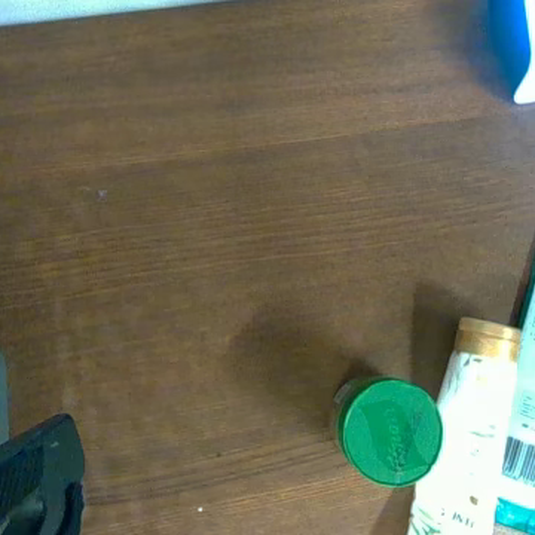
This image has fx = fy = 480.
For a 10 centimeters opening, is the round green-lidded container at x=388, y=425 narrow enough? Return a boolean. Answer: true
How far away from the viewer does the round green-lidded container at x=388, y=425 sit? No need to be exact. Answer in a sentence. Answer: Along the camera's viewing axis, the round green-lidded container at x=388, y=425 is 0.31 meters out.
